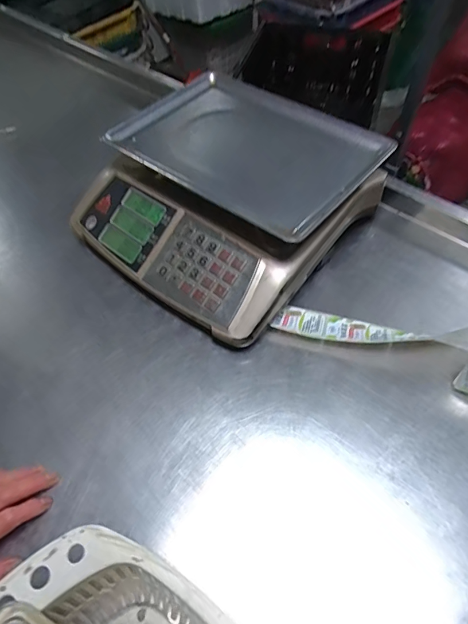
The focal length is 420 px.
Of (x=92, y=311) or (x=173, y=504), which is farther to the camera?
(x=92, y=311)

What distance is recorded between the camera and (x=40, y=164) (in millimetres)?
755

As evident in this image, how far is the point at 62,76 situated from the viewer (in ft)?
3.580

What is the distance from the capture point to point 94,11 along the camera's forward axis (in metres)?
1.700

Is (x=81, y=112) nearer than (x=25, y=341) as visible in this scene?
No

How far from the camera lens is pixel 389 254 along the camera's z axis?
61.0 cm

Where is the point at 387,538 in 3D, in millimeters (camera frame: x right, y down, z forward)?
(149, 220, 406)

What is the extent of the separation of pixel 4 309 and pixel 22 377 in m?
0.120

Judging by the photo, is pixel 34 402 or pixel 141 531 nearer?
pixel 141 531

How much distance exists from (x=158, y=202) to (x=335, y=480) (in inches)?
15.92

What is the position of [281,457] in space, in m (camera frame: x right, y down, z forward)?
(0.051, 0.157, 0.450)

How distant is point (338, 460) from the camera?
0.442 m

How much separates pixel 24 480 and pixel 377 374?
401 mm

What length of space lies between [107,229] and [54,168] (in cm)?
25.1

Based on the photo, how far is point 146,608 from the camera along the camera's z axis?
0.372 m

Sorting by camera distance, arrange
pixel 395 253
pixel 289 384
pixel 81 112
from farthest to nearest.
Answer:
1. pixel 81 112
2. pixel 395 253
3. pixel 289 384

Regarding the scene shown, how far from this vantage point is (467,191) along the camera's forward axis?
4.866ft

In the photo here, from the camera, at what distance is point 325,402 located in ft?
1.566

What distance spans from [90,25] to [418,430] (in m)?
1.929

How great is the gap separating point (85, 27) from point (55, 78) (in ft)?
2.518

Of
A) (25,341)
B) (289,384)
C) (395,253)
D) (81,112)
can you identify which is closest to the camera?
(289,384)

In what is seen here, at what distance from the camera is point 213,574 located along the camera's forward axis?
0.399m

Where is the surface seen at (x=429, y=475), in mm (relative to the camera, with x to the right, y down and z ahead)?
(200, 167, 427)
